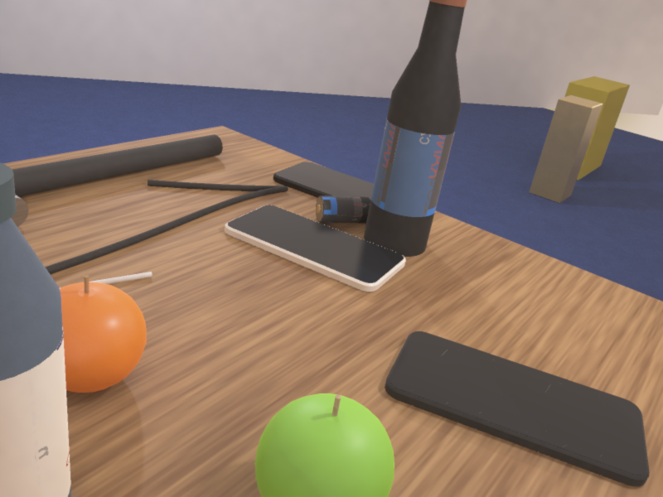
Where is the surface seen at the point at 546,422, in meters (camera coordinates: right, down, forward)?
(0.129, 0.105, 0.370)

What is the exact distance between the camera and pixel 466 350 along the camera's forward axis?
16.78 inches

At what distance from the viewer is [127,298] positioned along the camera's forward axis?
0.34 m

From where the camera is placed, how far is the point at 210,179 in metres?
0.66

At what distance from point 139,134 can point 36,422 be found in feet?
8.93

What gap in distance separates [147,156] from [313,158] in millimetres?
2239

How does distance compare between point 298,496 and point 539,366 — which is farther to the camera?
point 539,366

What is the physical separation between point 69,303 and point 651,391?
383 mm

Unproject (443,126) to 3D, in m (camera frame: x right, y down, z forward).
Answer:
(0.093, -0.101, 0.511)

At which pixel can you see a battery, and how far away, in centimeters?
(342, 209), 59.1 centimeters

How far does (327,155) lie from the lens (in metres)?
2.92

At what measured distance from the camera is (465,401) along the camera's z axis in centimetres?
37.7

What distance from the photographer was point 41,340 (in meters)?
0.22

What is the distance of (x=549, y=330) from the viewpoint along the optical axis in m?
0.48

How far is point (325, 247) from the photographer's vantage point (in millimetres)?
536

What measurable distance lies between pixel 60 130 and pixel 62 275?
2484mm

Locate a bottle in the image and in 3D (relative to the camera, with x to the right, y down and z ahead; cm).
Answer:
(418, 136), at (7.2, -9.3, 51.1)

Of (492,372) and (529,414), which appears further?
(492,372)

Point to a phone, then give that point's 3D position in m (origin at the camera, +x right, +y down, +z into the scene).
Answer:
[317,247], at (-0.012, -0.001, 0.534)

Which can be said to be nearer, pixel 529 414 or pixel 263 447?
pixel 263 447
